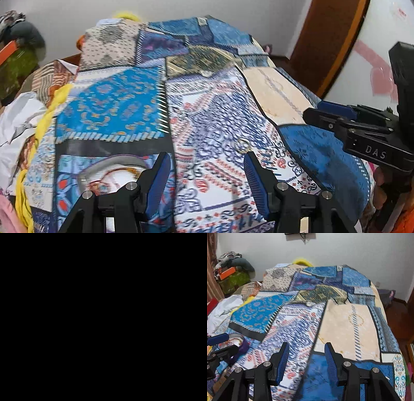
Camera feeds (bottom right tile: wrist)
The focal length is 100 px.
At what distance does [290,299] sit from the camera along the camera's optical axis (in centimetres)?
44.9

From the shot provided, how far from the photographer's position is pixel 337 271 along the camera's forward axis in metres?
0.69

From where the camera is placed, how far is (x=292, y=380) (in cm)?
14.7

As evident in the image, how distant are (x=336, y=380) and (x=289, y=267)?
0.75 meters

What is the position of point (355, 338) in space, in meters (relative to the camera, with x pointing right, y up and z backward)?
(0.118, -0.054, -0.234)

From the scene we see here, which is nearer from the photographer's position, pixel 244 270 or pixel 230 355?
pixel 230 355

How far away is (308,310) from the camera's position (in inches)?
11.25

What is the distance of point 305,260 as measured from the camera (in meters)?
1.29

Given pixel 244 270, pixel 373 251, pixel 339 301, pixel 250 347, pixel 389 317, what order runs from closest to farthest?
pixel 250 347 < pixel 339 301 < pixel 373 251 < pixel 389 317 < pixel 244 270

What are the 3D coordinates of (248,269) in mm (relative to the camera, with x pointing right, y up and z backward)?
(-1036, 838, -1304)

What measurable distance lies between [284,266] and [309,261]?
31.32 inches

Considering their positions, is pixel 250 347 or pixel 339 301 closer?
pixel 250 347

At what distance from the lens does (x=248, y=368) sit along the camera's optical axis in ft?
0.53

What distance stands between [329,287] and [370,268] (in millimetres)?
1240

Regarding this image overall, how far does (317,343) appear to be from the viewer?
21.3 cm

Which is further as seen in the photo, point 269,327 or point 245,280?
point 245,280

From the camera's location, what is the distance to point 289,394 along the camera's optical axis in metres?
0.12

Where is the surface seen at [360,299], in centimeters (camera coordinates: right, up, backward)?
(26.8, 9.7, -48.3)

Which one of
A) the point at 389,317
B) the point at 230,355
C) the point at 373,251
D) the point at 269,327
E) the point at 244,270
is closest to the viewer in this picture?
the point at 230,355

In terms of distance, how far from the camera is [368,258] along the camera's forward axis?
3.551ft

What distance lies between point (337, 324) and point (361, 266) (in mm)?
1404

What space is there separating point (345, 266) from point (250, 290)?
981 millimetres

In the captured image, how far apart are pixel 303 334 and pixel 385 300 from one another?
1.53 m
